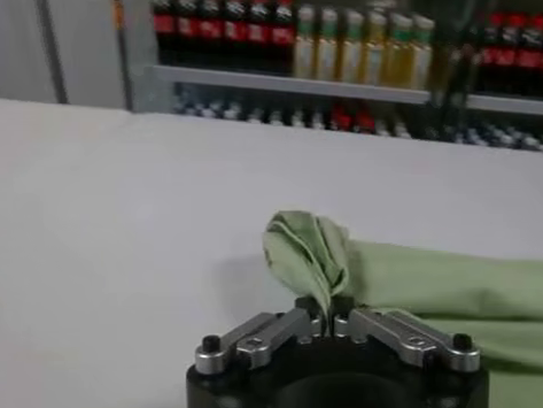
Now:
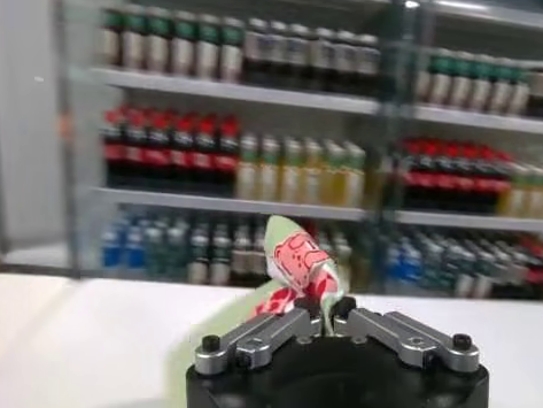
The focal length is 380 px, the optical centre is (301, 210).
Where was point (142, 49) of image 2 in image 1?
out of view
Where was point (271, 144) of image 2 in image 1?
[330, 14]
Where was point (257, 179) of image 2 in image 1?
[315, 56]
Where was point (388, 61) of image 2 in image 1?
out of view
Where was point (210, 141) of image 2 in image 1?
[264, 11]
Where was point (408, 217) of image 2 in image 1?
[479, 102]
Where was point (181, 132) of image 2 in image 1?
[234, 1]
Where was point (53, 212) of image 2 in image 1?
[113, 102]
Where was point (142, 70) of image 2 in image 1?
out of view
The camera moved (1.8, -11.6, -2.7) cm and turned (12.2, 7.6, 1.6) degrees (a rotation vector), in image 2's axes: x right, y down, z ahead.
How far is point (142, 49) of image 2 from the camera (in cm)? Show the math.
Match in image 1: out of view, so can't triangulate
Depth by eye ≈ 113.5 cm
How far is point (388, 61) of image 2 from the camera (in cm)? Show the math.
Match in image 1: out of view, so can't triangulate
Depth by eye ≈ 117.8 cm
